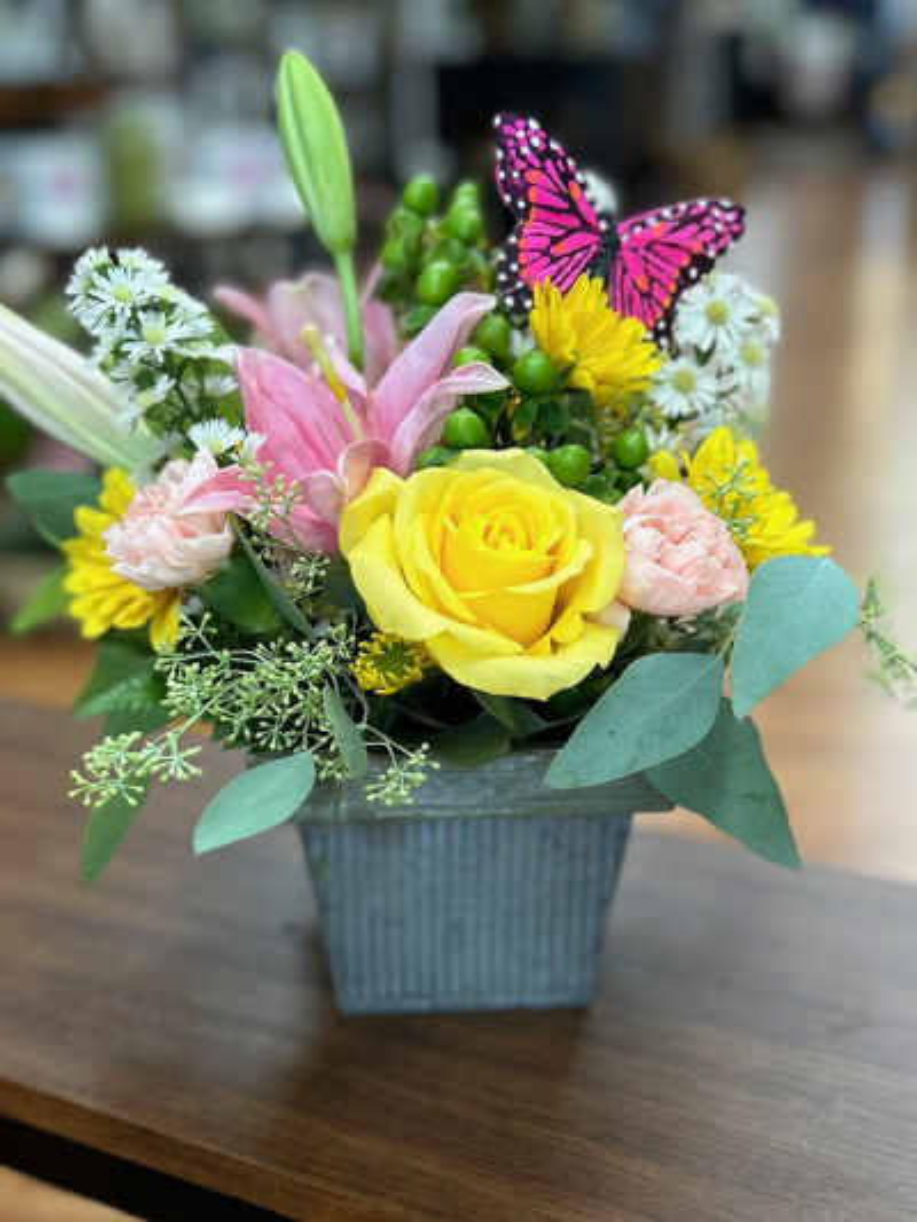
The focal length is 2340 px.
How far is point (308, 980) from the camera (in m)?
0.989
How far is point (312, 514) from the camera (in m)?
0.839
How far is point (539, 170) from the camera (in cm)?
85.2
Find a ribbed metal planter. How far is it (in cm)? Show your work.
Location: (468, 886)
Edges: (322, 918), (665, 803)
Span in the image = √((665 − 322)² + (918 − 803)²) = 362 px
True span ≈ 14.5 cm
Depth = focal length × true span ÷ span in the image = 2340 × 14.5 ÷ 362 = 93.7 cm
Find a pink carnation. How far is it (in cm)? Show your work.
Location: (170, 530)
Edges: (140, 588), (212, 455)
Span in the image = √((212 − 140)² + (588 − 455)²) = 151 px
True span ≈ 5.4 cm
Depth = focal length × true span ÷ span in the image = 2340 × 5.4 ÷ 151 = 83.7 cm
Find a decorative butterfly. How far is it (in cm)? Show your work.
Location: (597, 232)
Edges: (498, 186), (702, 273)
Span in the image = √((702 − 498)² + (273 − 186)²) = 222 px
True span ≈ 8.2 cm
Depth = focal length × true span ÷ span in the image = 2340 × 8.2 ÷ 222 = 86.4 cm
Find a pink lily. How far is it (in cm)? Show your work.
Location: (349, 420)
Edges: (196, 510), (494, 303)
Span in the image = √((494 − 196)² + (510 − 303)²) = 363 px
True span ≈ 13.2 cm
Depth = focal length × true span ÷ span in the image = 2340 × 13.2 ÷ 363 = 85.1 cm
